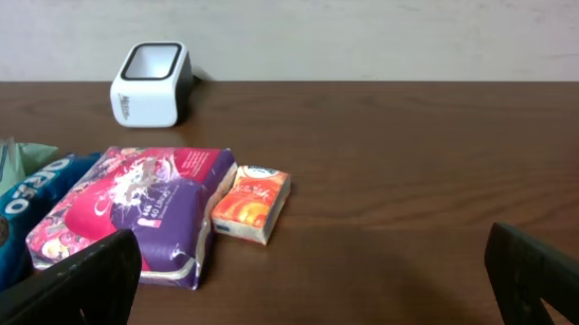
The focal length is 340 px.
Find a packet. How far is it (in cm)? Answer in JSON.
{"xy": [248, 210], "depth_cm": 29.1}
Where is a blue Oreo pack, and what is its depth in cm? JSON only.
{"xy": [3, 226], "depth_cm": 26.4}
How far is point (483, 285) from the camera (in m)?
0.26
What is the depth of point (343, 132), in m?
0.45
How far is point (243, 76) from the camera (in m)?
0.60
